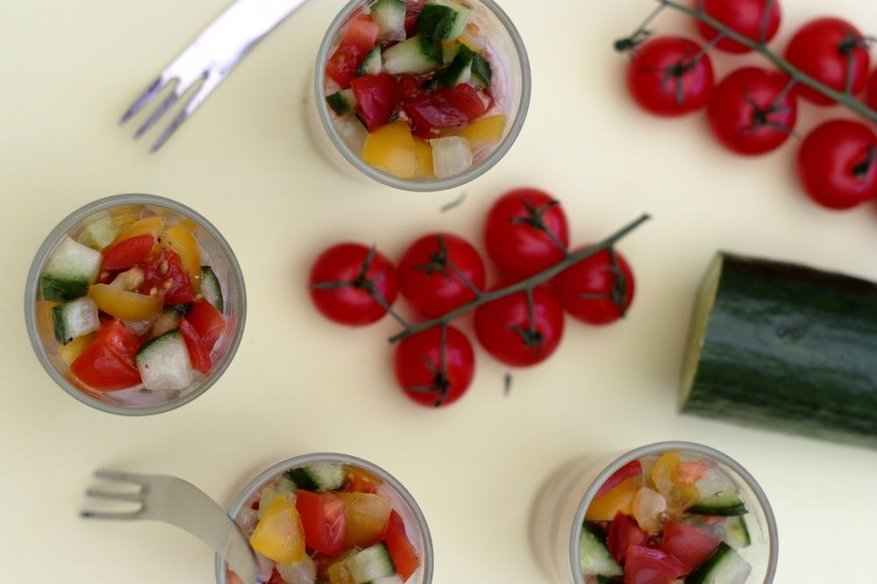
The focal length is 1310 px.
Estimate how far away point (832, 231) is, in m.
0.45
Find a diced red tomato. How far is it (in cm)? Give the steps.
Location: (444, 109)
Edge pixels: (410, 117), (482, 101)
Apparent size = sqrt((482 - 410)^2 + (117 - 101)^2) = 74 px
True size ≈ 2.2 cm
Distance = focal length * true size / apparent size = 1310 * 2.2 / 74 = 38.9 cm
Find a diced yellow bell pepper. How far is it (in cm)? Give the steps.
Location: (124, 302)
Edge pixels: (89, 294), (160, 310)
Apparent size = sqrt((160 - 89)^2 + (310 - 294)^2) = 73 px
True size ≈ 2.1 cm
Distance = focal length * true size / apparent size = 1310 * 2.1 / 73 = 37.7 cm
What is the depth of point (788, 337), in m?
0.42
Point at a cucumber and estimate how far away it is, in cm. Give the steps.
Location: (69, 271)
Edge pixels: (46, 299), (89, 247)
Apparent size = sqrt((89 - 46)^2 + (299 - 247)^2) = 67 px
True size ≈ 1.9 cm
Distance = focal length * true size / apparent size = 1310 * 1.9 / 67 = 37.1 cm
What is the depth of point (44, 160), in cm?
41.1
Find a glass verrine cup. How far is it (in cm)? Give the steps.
Location: (105, 231)
Edge pixels: (91, 406), (174, 201)
Apparent size = sqrt((174 - 91)^2 + (406 - 201)^2) = 221 px
True size ≈ 6.4 cm
Distance = focal length * true size / apparent size = 1310 * 6.4 / 221 = 37.9 cm
